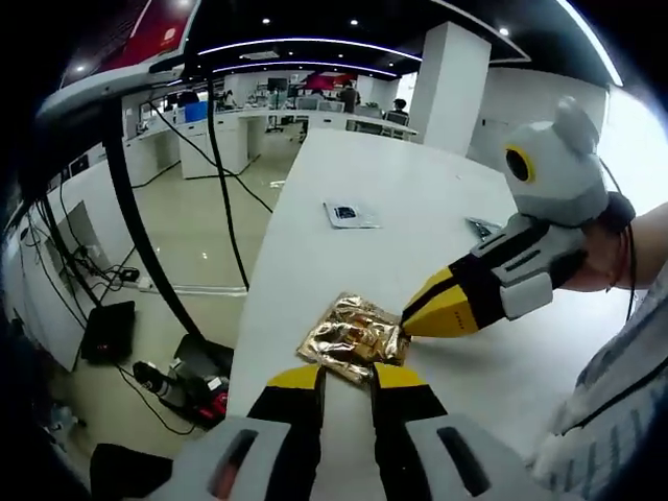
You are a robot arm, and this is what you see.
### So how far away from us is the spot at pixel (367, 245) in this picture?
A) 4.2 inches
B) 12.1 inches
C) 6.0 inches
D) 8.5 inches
D

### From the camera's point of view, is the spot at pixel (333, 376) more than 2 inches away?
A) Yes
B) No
A

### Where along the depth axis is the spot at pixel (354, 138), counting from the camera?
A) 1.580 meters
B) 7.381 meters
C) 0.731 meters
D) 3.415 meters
C

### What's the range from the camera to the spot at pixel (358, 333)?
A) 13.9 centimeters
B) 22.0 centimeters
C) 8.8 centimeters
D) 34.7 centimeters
A

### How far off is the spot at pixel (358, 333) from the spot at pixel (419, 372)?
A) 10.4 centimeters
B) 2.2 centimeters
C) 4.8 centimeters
C

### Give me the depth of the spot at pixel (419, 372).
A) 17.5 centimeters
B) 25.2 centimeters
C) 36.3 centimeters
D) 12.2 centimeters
D

